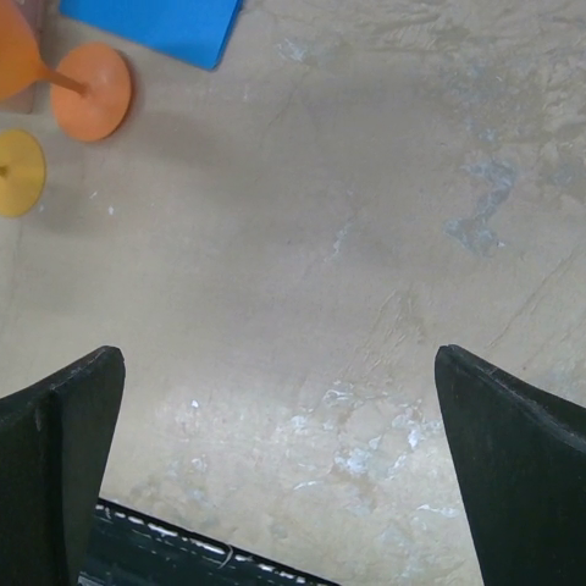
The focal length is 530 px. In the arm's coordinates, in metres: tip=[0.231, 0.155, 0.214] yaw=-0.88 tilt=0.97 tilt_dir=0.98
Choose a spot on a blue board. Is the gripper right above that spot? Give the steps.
Blue board: at (182, 27)
Spot straight below the gripper: (403, 329)
Gap right in the picture ~ -0.157 m
Gap up in the picture ~ 0.220 m
Picture right, in the arm's axes = (cos(yaw), sin(yaw)) = (cos(-0.88), sin(-0.88)) = (0.637, -0.771)
Picture up, in the arm's axes = (-sin(yaw), cos(yaw)) = (0.771, 0.637)
Move = gap right * picture right + gap up * picture up = -0.157 * (0.637, -0.771) + 0.220 * (0.771, 0.637) = (0.070, 0.261) m
Target = tip + move = (0.231, 0.155) + (0.070, 0.261) = (0.301, 0.416) m
Length of the move = sqrt(0.070**2 + 0.261**2) = 0.270 m
Lined up (within 0.02 m)? 0.270 >= 0.02, so no
